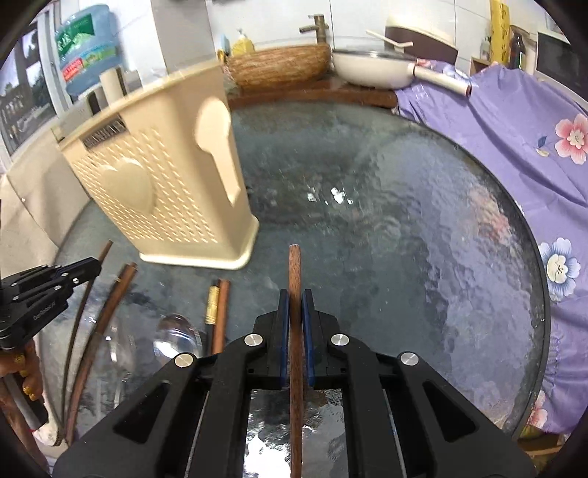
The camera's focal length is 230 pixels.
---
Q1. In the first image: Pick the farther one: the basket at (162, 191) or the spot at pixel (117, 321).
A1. the spot at pixel (117, 321)

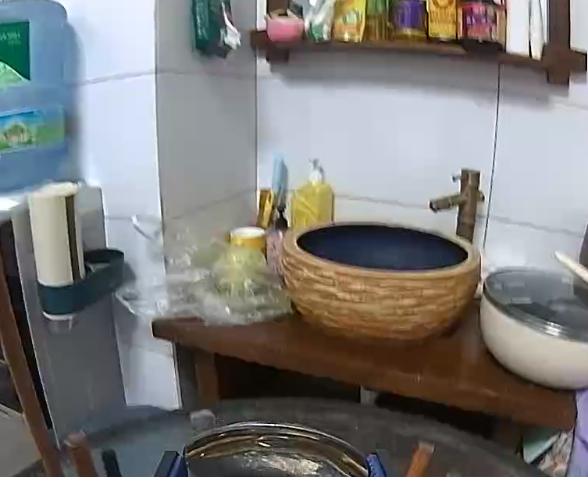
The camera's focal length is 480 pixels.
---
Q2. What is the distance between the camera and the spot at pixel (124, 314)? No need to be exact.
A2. 104 cm

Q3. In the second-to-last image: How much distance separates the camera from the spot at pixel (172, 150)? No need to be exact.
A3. 10 cm

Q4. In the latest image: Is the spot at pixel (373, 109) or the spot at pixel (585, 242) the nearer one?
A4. the spot at pixel (585, 242)

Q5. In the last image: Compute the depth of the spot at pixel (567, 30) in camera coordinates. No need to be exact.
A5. 87 cm

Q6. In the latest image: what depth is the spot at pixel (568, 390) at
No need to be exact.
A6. 68 cm

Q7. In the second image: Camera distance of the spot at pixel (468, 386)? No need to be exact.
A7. 70 cm

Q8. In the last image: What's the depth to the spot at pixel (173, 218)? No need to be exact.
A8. 96 cm

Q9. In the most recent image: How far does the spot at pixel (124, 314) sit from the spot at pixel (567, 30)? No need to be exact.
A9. 119 cm

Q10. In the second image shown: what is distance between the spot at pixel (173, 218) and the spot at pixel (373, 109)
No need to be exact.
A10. 54 cm

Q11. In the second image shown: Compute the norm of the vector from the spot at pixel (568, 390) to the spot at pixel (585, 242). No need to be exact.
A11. 35 cm

